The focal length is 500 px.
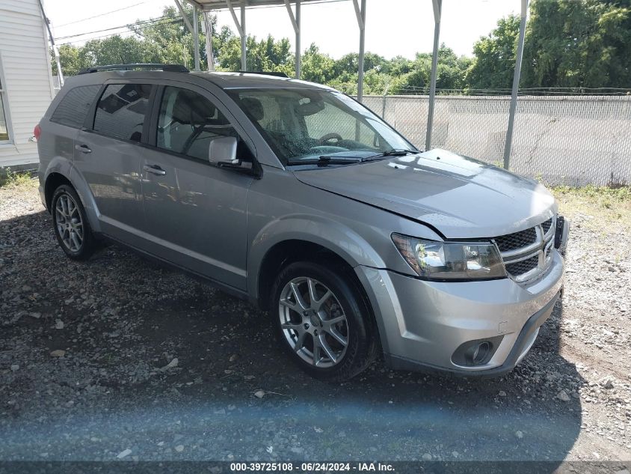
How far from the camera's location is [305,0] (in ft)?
32.7

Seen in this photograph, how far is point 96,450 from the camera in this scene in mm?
2559

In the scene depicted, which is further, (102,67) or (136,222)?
(102,67)

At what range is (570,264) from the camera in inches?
216

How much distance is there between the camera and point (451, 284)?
2570 millimetres

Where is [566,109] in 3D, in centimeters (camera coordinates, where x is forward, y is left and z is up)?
(1057, -535, 271)

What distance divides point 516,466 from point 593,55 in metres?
39.3

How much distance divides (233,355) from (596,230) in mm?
5621

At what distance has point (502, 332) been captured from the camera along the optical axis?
264cm

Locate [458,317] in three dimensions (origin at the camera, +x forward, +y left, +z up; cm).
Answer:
(255, -74, -41)

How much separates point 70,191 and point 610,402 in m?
4.81

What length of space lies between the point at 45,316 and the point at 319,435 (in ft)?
8.64

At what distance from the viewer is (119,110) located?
433 cm

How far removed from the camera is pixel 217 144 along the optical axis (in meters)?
3.19

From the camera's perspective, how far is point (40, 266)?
509cm

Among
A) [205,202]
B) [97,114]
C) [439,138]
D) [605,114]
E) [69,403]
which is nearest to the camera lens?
[69,403]

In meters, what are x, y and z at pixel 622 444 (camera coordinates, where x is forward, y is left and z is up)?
(2.74, -1.70, -1.15)

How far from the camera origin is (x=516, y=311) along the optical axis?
2661mm

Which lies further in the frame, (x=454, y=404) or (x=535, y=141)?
(x=535, y=141)

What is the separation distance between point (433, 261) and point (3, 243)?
5423 mm

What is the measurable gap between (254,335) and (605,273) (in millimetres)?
3830

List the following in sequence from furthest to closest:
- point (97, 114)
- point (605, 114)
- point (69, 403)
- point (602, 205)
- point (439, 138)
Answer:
1. point (439, 138)
2. point (605, 114)
3. point (602, 205)
4. point (97, 114)
5. point (69, 403)

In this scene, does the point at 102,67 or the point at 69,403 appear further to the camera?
the point at 102,67
